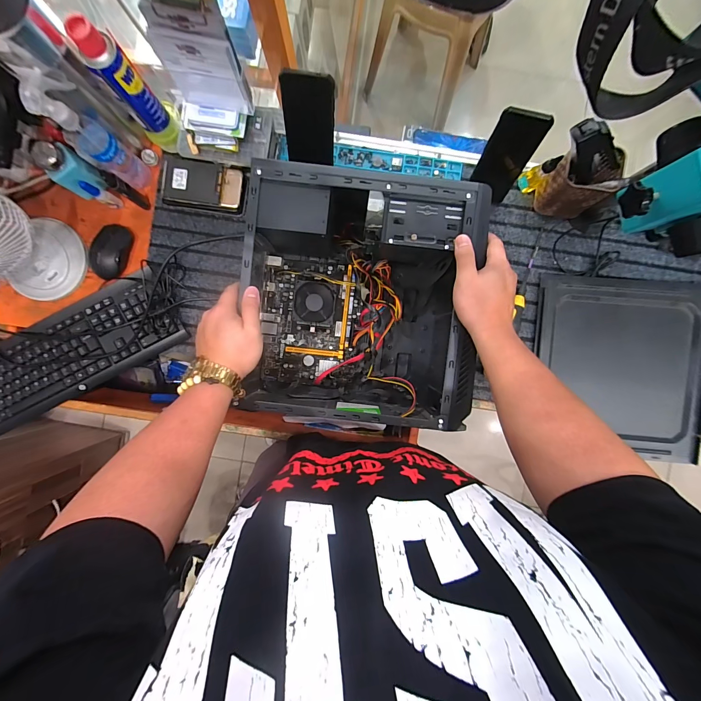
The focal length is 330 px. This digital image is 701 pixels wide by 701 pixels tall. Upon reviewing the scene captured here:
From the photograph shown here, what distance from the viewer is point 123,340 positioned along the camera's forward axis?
608mm

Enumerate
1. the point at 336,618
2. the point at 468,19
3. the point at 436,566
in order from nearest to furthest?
the point at 336,618
the point at 436,566
the point at 468,19

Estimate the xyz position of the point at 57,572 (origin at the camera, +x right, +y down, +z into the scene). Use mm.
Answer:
(-189, 143, 211)

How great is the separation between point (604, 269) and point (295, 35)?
780 mm

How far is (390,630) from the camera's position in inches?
7.86

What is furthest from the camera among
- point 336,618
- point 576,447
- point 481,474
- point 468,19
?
point 481,474

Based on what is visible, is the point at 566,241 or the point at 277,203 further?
the point at 566,241

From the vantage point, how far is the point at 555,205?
58.0 cm

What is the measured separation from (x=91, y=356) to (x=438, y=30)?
51.22 inches

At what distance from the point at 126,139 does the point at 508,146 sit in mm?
658

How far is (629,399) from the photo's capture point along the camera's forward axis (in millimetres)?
645

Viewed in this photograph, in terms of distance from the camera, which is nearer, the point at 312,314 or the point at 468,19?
the point at 312,314

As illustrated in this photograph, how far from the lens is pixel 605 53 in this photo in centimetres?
14.8

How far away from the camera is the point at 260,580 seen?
0.216m

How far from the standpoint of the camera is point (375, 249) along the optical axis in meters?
0.545

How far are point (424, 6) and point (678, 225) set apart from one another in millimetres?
1054

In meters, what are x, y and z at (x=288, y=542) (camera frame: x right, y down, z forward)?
(-0.048, 0.148, 0.252)

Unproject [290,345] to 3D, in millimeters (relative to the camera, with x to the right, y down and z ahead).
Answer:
(-111, -9, 604)

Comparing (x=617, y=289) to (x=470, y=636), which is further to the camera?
(x=617, y=289)

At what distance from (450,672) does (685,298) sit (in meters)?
0.756

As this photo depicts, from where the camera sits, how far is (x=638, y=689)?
0.533 ft

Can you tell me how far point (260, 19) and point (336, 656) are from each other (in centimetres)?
64.7

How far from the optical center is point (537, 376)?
1.211 ft
